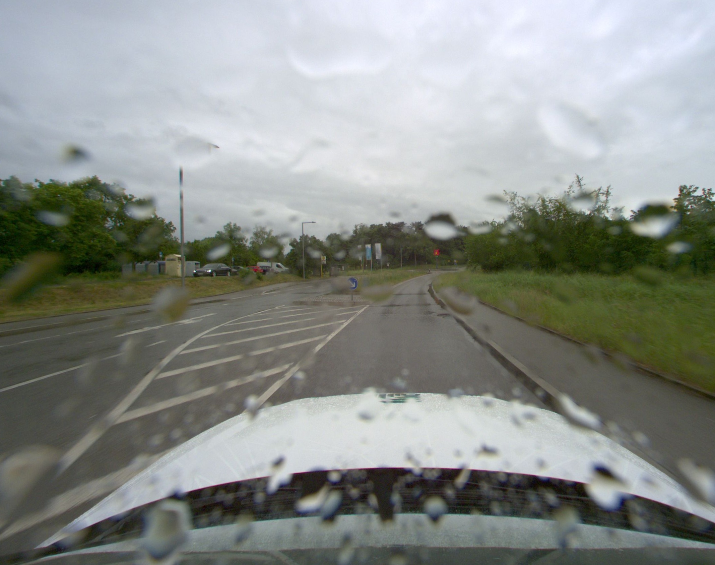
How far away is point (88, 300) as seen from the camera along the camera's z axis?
15.1 m

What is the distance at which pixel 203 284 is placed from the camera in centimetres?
2395

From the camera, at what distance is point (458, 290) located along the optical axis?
20.0 meters

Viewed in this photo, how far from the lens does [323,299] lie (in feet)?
52.5

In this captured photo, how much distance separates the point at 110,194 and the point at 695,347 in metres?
45.6

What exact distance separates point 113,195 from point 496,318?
4186 cm

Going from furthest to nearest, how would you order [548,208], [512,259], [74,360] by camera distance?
1. [512,259]
2. [548,208]
3. [74,360]

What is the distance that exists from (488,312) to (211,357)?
305 inches

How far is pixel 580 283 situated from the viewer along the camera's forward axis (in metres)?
12.2

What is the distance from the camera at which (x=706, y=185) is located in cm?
2210

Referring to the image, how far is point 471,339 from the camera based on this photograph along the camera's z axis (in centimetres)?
703

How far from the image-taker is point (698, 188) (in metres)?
22.4

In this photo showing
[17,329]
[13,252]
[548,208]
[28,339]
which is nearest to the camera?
[28,339]

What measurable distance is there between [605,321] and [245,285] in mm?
27158

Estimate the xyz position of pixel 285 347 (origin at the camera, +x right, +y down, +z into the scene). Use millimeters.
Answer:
(-1336, 1231, 6503)

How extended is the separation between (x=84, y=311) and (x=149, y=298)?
5159 millimetres

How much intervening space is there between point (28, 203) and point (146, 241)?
33.5 feet

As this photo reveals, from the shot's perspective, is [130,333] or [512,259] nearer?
[130,333]

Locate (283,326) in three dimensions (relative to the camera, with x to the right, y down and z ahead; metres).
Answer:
(-1.95, 1.16, 9.14)

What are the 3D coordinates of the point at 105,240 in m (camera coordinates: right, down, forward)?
(-17.14, -2.92, 24.18)

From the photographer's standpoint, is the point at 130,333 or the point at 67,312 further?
the point at 67,312

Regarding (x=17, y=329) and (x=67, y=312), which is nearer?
(x=17, y=329)

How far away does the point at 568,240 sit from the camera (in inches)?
943
